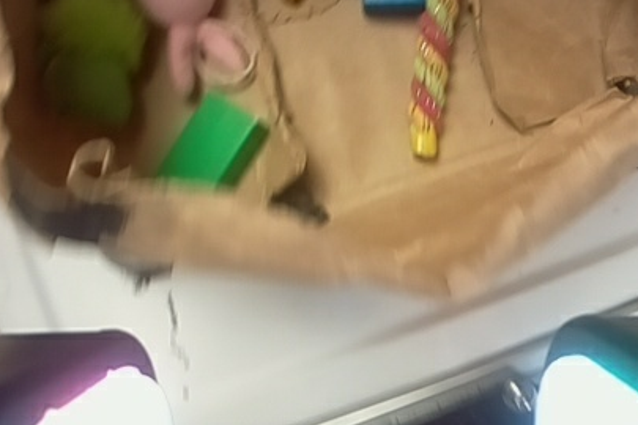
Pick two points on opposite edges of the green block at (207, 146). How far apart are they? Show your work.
Real size ≈ 3.5 cm
Edge pixels: (183, 131), (245, 169)
Apparent size = sqrt((245 - 183)^2 + (169 - 131)^2) = 73 px
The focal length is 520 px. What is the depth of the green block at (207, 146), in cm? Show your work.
Distance = focal length * real size / apparent size = 520 * 3.5 / 73 = 24.9 cm
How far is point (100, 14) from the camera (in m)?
0.23
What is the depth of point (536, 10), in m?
0.27
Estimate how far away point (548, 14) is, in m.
0.27
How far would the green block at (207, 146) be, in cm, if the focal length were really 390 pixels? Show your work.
Distance = focal length * real size / apparent size = 390 * 3.5 / 73 = 18.7 cm
